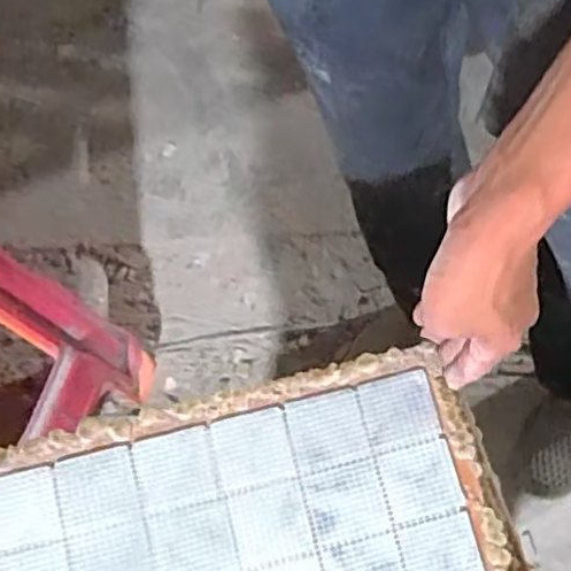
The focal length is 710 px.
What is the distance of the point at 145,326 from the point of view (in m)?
1.099

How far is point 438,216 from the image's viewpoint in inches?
30.33

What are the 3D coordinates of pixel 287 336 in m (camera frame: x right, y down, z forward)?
(0.007, 0.078, 1.058)

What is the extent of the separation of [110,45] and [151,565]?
102.8 centimetres

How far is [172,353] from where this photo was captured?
1.080m

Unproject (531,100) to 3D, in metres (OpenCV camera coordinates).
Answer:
(0.118, -0.085, 0.348)

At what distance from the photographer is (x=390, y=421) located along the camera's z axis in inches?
18.24

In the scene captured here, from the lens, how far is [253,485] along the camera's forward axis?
0.456m

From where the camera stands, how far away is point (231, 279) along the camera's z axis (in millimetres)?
1108

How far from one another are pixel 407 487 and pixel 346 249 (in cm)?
67.5

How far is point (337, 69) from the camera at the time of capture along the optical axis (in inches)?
24.85

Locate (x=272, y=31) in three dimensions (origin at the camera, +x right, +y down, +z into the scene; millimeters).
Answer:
(-6, -376, 1235)

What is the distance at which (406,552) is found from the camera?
42.5 centimetres

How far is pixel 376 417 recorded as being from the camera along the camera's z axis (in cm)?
46.5

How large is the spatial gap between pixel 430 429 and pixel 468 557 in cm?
8.9

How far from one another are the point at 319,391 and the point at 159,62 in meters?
0.924
